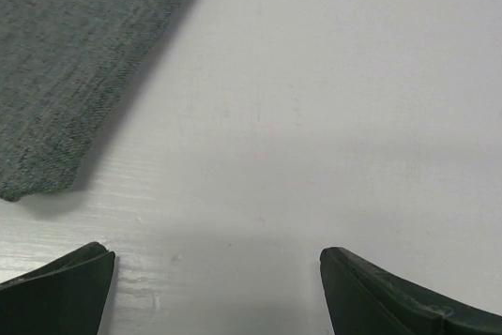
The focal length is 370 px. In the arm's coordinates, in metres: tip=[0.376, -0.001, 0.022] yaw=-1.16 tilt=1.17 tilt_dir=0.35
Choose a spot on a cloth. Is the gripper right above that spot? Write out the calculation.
Cloth: at (28, 66)
Where the gripper would land: (210, 266)
Gap right in the picture ≈ -0.086 m
Gap up in the picture ≈ 0.085 m
Picture right, in the arm's axes = (cos(yaw), sin(yaw)) = (cos(-1.16), sin(-1.16)) = (0.399, -0.917)
Picture up, in the arm's axes = (-sin(yaw), cos(yaw)) = (0.917, 0.399)
Move = gap right * picture right + gap up * picture up = -0.086 * (0.399, -0.917) + 0.085 * (0.917, 0.399) = (0.044, 0.113) m
Goal = tip + move = (0.376, -0.001) + (0.044, 0.113) = (0.420, 0.112) m
Distance to move = sqrt(0.044^2 + 0.113^2) = 0.121 m
Lined up (within 0.02 m)? 0.121 >= 0.02, so no
